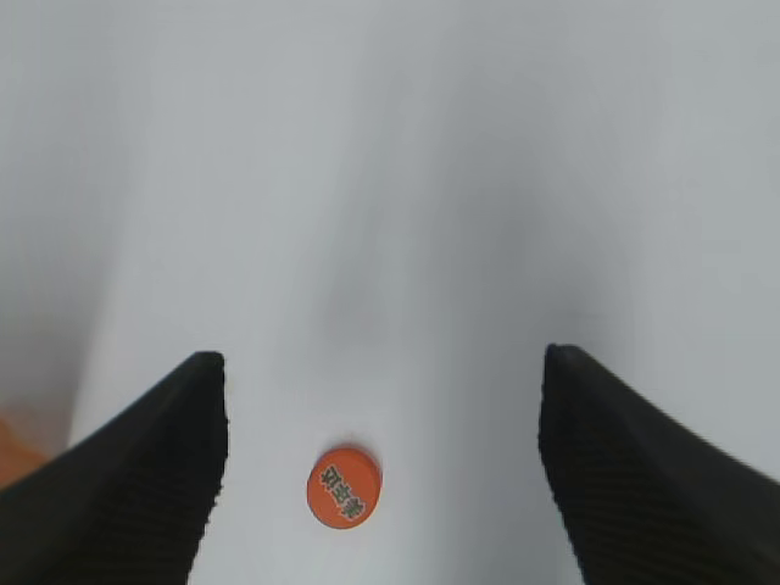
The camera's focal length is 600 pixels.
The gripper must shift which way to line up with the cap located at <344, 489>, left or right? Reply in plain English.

With respect to the fingers, the cap located at <344, 489> is located on the left.

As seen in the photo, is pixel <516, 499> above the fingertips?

No.

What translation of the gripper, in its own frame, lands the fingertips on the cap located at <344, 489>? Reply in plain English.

Using the gripper's own axes, the move from the fingertips to the cap located at <344, 489> is 16 mm left, 107 mm down and 84 mm forward.

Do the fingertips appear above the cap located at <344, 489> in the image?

Yes.

